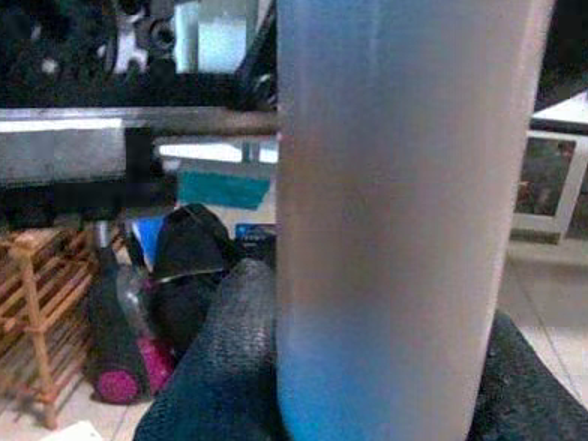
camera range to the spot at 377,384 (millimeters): 57
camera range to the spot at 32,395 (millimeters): 1167
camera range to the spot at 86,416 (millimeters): 1146
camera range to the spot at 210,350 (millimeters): 71
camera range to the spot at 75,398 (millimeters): 1178
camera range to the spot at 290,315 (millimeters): 60
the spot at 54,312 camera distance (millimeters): 1112
